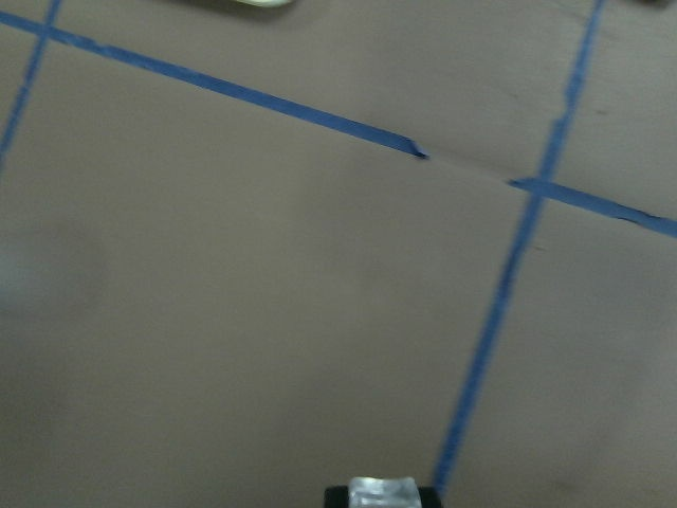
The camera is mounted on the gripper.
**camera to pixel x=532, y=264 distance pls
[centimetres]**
30.6 cm

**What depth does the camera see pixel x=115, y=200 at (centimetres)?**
37.9 cm

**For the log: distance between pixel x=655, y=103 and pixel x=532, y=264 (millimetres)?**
122 mm

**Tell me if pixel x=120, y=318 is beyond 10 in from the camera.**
yep

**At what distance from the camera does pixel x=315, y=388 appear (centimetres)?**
33.2 cm

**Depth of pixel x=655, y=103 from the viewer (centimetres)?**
29.7 cm

